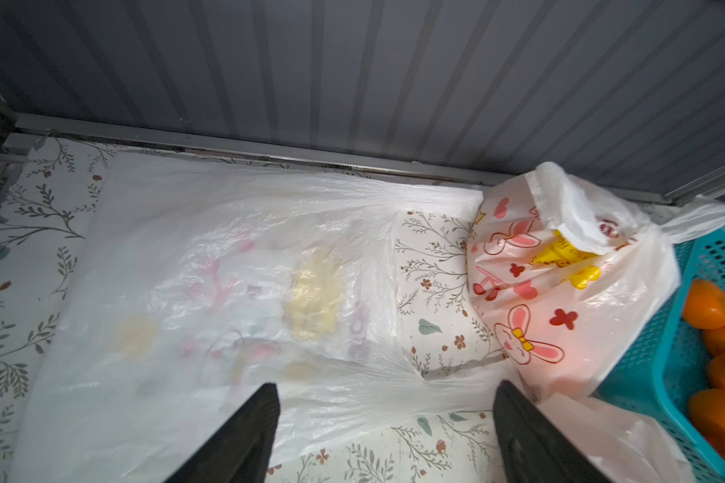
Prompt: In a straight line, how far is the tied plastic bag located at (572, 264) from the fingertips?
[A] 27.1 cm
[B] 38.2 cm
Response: A

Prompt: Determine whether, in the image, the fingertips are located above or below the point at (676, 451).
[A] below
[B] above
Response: B

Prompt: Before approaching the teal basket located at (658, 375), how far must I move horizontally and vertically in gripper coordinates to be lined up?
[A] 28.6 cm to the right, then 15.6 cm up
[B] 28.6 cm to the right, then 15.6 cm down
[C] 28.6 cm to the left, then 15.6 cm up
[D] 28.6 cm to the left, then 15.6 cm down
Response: B

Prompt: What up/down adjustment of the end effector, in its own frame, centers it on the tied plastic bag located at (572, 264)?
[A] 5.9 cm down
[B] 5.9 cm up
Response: A

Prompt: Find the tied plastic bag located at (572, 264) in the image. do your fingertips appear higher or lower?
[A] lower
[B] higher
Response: A

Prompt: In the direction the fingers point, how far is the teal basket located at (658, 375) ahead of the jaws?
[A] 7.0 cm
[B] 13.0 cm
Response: B

